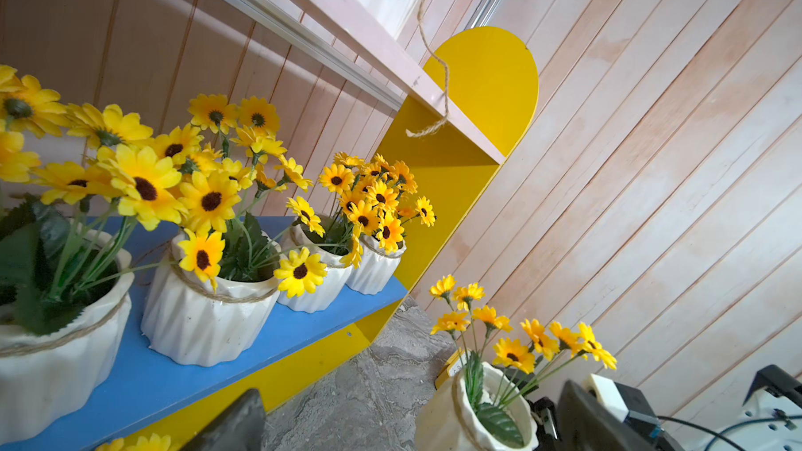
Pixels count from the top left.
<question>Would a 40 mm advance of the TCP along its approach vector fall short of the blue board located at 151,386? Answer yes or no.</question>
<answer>yes</answer>
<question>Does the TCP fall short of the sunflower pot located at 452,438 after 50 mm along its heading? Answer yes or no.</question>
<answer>yes</answer>
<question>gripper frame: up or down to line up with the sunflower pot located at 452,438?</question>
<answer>down</answer>
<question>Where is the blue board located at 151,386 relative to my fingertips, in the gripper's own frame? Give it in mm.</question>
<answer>183 to the left, 99 down, 77 forward</answer>
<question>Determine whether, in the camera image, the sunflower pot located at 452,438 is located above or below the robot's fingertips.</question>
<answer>below</answer>
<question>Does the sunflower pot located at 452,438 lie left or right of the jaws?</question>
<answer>right</answer>
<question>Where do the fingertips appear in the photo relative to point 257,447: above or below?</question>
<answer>above</answer>
